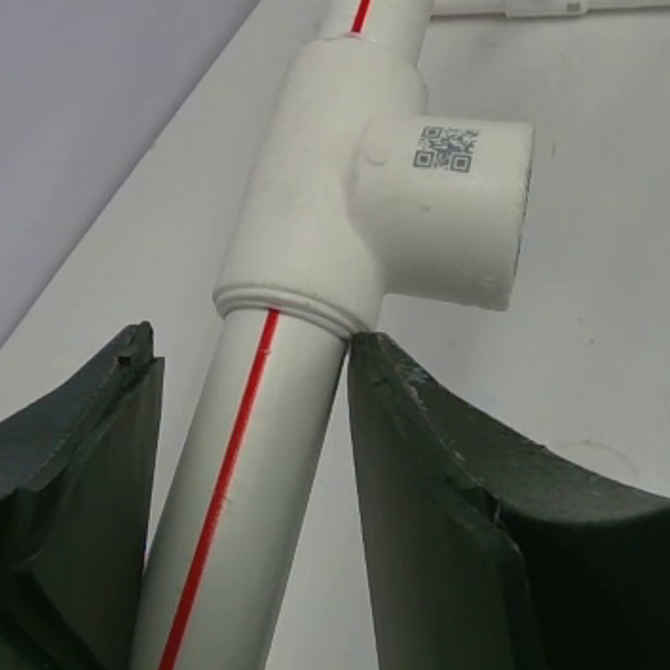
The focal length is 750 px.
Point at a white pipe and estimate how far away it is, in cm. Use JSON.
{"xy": [240, 488], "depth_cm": 11.5}
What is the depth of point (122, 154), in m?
0.59
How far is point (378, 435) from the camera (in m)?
0.11
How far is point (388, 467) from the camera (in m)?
0.10
